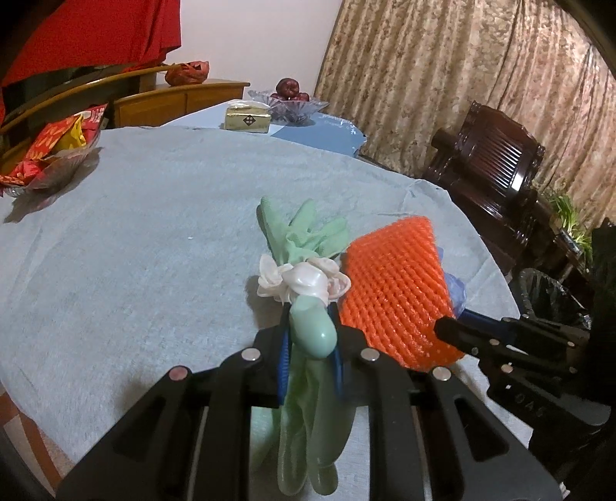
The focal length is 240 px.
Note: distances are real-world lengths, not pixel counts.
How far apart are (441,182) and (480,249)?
101.3 cm

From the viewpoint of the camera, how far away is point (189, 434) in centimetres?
4.9

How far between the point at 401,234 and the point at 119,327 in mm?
270

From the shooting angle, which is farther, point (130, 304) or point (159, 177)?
point (159, 177)

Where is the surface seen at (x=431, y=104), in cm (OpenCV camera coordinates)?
(105.8, -130.5, 157.5)

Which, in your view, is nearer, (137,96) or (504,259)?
(137,96)

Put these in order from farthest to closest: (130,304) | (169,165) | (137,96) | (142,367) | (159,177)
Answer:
(137,96) → (169,165) → (159,177) → (130,304) → (142,367)

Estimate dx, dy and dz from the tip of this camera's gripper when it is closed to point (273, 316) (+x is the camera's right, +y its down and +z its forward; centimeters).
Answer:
(-3.1, 1.8, 6.3)

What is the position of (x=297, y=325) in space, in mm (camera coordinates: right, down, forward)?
(-5, 29, 93)

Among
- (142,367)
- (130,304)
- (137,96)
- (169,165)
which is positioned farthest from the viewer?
(137,96)

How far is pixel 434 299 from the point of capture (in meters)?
0.159

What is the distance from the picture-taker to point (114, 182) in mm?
283

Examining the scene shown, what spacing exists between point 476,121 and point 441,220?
63.71 inches

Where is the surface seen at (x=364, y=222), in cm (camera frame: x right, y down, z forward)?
(7.5, -4.3, 32.4)

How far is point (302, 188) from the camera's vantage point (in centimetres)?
36.0

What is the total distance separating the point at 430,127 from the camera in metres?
1.690

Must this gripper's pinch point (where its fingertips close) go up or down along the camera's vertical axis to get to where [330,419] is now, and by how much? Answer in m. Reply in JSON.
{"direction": "down", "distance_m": 0.037}

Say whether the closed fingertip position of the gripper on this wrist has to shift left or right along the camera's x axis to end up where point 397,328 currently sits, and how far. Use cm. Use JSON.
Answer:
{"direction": "right", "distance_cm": 6.5}

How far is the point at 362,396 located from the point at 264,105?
636 millimetres

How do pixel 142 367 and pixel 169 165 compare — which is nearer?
pixel 142 367

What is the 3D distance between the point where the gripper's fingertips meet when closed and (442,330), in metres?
0.095

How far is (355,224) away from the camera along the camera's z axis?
1.038 ft

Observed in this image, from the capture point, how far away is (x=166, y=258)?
0.208 metres

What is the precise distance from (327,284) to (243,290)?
93 millimetres

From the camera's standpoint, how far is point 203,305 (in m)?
0.185

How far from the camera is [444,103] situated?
1.491 meters

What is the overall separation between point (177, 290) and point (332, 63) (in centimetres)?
263.8
